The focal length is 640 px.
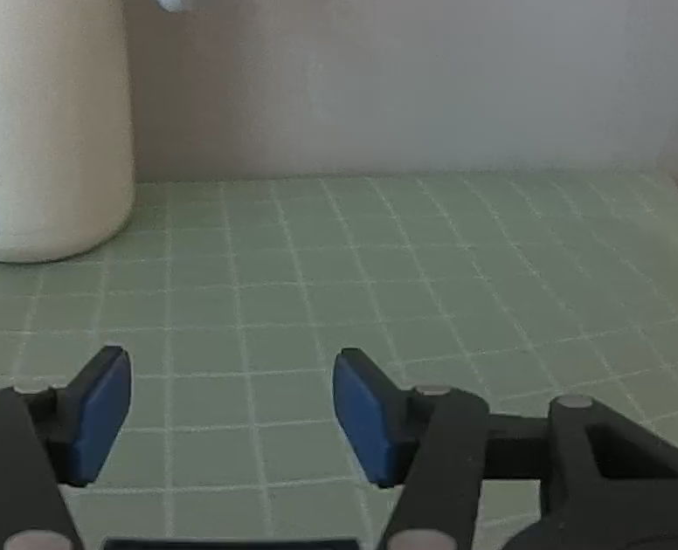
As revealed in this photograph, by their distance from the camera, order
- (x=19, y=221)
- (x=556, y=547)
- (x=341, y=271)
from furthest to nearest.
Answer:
(x=341, y=271), (x=19, y=221), (x=556, y=547)

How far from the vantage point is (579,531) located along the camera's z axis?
6.3cm

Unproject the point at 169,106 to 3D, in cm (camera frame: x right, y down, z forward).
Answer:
(-12.1, -12.2, 45.1)

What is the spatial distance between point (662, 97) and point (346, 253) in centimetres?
35.3

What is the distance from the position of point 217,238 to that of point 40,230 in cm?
10.9

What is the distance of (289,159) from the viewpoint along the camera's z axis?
19.30 inches

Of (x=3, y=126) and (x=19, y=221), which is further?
(x=19, y=221)

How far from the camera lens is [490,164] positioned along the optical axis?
527mm

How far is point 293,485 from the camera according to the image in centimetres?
24.8

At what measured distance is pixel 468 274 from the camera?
389 mm

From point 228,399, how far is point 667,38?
0.481 m

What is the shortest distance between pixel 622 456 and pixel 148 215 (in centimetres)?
37.7

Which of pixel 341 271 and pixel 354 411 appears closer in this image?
pixel 354 411

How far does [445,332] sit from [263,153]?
219mm

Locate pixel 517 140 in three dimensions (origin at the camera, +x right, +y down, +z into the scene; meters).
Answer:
(0.151, -0.107, 0.521)

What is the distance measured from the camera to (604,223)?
0.462m

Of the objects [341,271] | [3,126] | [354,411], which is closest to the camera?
[354,411]

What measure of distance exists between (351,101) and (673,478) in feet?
1.421

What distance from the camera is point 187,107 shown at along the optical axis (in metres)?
0.453

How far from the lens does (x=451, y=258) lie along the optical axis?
402mm

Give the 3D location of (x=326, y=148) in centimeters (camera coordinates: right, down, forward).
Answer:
(-0.9, -9.6, 49.2)

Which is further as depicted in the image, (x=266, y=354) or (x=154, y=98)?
(x=154, y=98)

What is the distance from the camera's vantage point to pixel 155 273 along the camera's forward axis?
1.185ft
